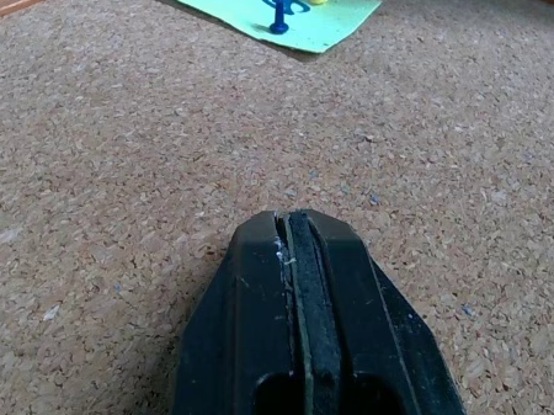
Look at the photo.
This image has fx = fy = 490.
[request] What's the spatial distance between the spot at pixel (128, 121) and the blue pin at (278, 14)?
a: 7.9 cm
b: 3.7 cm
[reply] a
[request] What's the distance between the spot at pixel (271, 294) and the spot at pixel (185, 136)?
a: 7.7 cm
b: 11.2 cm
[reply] a
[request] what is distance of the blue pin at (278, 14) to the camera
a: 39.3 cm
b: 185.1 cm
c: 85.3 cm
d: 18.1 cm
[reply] d
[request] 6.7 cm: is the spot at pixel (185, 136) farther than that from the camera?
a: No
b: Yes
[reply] b
